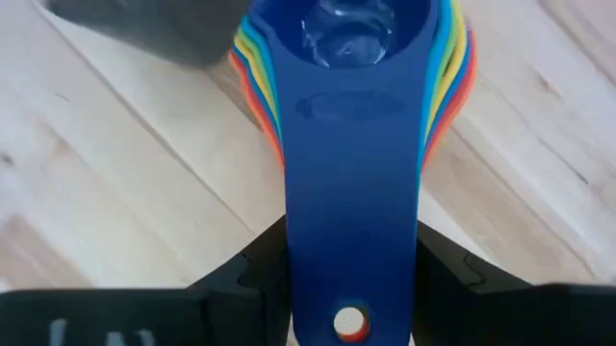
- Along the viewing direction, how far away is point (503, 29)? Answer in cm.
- The camera is 16.6 cm from point (503, 29).
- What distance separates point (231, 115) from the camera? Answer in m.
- It's roughly 0.178 m from the lens.
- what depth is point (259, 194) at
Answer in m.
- Its depth is about 0.179 m.
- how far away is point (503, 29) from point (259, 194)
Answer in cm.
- My estimate is 16.1 cm.
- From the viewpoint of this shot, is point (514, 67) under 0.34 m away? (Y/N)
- Y
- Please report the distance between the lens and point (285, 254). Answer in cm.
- I'd say 7.8 cm.
